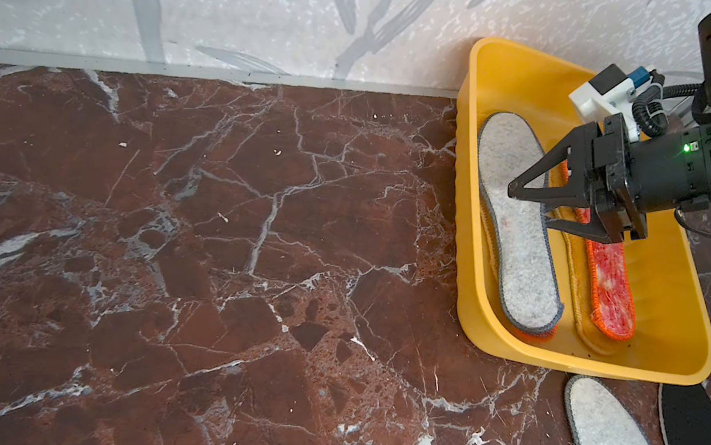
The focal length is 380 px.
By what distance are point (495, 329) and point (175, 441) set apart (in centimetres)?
24.9

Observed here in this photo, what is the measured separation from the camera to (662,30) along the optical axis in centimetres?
52.4

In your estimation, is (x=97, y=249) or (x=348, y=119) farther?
(x=348, y=119)

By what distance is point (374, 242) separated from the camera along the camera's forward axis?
38.3 centimetres

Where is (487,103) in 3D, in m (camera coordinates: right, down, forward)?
(0.174, -0.142, 0.507)

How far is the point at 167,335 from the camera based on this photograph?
302mm

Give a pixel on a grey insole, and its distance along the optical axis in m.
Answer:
(519, 249), 0.379 m

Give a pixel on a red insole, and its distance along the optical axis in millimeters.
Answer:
(613,296), 394 millimeters

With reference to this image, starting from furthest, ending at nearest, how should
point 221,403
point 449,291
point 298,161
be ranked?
point 298,161 > point 449,291 > point 221,403

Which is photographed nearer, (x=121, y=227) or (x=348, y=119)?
(x=121, y=227)

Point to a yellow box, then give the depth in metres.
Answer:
(469, 249), 0.332 metres

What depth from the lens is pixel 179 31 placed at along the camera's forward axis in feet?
1.386

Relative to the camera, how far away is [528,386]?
351mm

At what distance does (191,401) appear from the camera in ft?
0.932

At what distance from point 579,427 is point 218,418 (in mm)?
321

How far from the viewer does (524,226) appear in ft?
1.290

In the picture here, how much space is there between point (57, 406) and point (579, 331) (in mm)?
455

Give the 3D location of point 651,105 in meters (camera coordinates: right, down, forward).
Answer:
(0.262, -0.095, 0.335)

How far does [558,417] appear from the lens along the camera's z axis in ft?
1.126

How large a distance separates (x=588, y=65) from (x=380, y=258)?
0.433 metres
